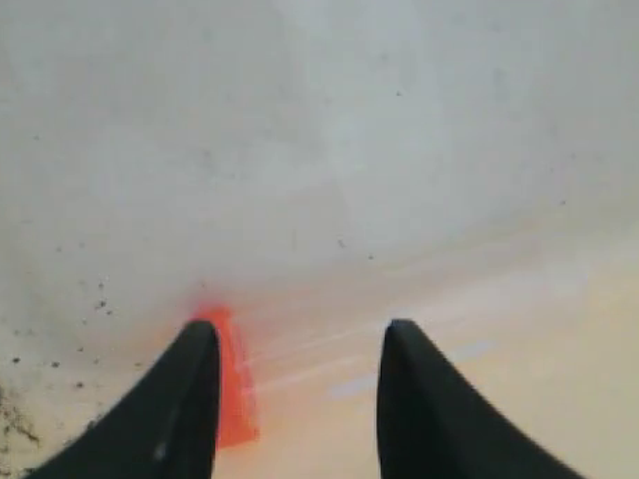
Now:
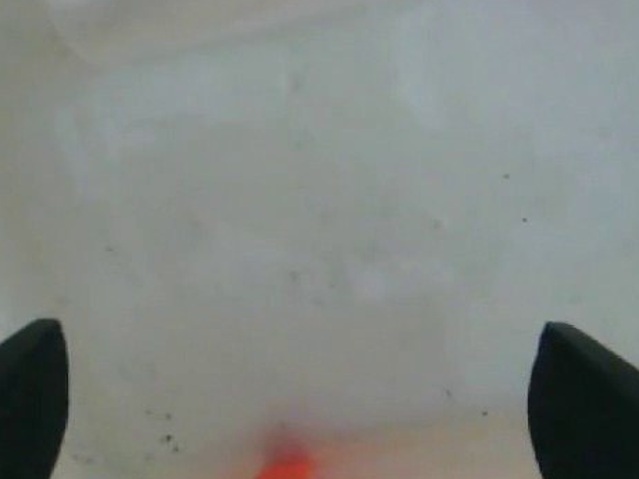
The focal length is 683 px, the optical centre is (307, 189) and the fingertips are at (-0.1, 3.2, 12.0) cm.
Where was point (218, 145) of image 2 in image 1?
[128, 39]
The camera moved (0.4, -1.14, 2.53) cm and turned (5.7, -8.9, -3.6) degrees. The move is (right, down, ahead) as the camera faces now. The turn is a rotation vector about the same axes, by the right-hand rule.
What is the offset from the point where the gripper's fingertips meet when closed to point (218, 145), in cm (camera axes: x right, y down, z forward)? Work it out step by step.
In image 1: (128, 39)
Lens distortion: small
Without the rotation = (128, 39) rotated by (-5.7, 8.9, 3.6) degrees = (247, 105)
Parallax in y = 105 - 145 = -40 px
Pixels from centre = 105 - 189 = -84 px
Depth = (focal length * move down - pixels from centre * move ahead) / parallax = (683 * (-1.14) - (-84) * 2.53) / (-40) = (-778.62 - (-212.52)) / (-40) = -566.1 / (-40) = 14.2 cm
Right of the camera = (x - centre x) * depth / focal length = (218 - 307) * 14.2 / 683 = -1.9 cm
Down from the camera = (y - centre y) * depth / focal length = (145 - 189) * 14.2 / 683 = -0.9 cm
From the fingertips = (right, down, depth) - fingertips = (-1.9, -0.9, 14.2) - (-0.1, 3.2, 12.0) = (-1.8, -4.1, 2.2) cm
If I closed now, would that point be between the fingertips? no
